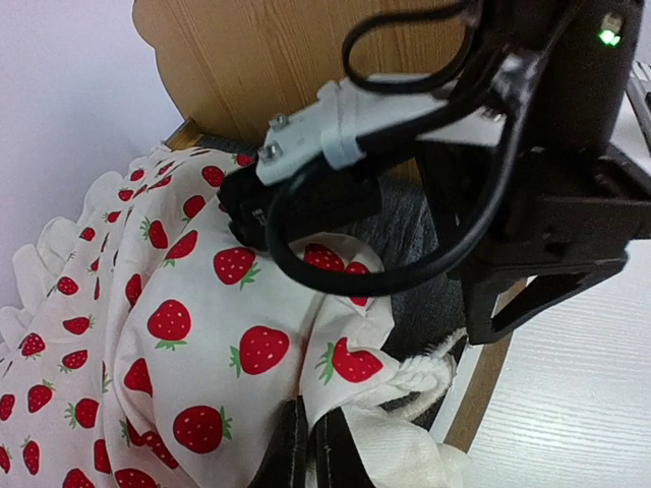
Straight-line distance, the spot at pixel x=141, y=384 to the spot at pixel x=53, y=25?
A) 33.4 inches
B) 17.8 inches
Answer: B
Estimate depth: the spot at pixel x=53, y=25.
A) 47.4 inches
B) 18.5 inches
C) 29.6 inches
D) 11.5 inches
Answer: D
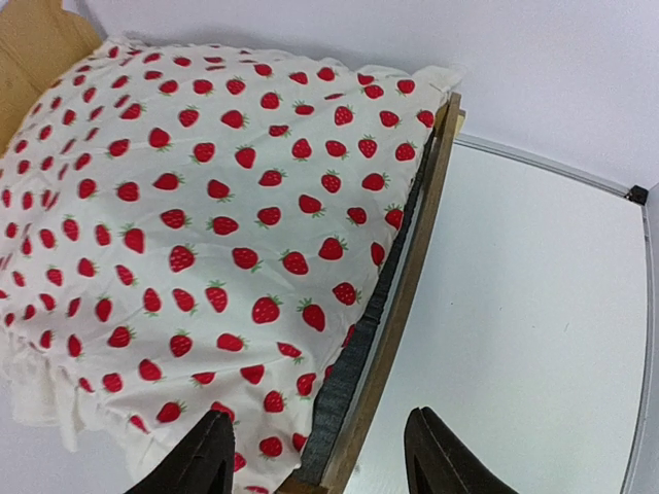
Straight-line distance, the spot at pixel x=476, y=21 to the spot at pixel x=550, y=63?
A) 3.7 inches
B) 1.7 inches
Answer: A
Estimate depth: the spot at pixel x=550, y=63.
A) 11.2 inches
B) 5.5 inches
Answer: A
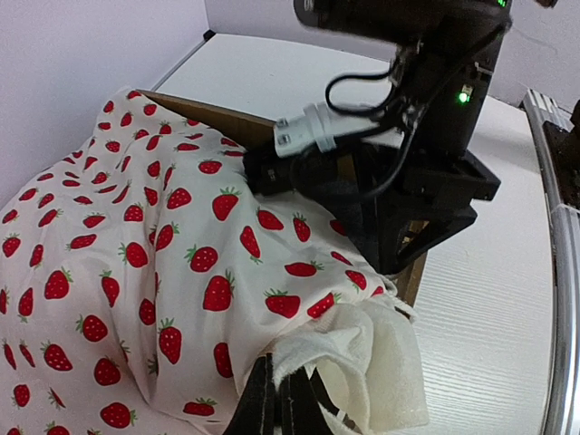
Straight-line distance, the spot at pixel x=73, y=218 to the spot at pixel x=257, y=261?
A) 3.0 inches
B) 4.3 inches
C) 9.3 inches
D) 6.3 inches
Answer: D
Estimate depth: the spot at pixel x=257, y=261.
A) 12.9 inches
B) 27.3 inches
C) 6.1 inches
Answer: C
